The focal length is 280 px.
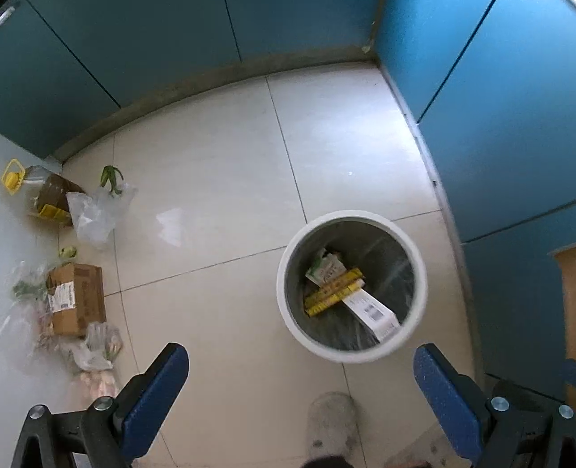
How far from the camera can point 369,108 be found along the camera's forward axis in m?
0.760

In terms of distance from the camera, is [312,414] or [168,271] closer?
[312,414]

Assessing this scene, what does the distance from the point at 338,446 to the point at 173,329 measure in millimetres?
517

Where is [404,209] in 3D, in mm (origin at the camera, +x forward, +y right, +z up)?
(690, 317, 72)

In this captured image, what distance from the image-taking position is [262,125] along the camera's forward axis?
760 mm

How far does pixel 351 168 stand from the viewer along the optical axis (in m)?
0.719

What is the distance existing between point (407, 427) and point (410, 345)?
9.92 inches

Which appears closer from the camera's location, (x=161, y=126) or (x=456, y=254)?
(x=456, y=254)

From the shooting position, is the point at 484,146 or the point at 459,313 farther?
the point at 459,313

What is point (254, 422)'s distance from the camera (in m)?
0.587

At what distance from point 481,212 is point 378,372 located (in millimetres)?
462

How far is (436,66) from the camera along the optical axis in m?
0.449

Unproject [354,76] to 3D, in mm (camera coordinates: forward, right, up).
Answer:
(789, 217, 538)

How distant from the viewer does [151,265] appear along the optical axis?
27.13 inches

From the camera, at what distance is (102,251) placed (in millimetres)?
707

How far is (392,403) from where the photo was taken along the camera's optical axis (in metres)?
0.581

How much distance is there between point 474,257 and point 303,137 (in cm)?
55.0
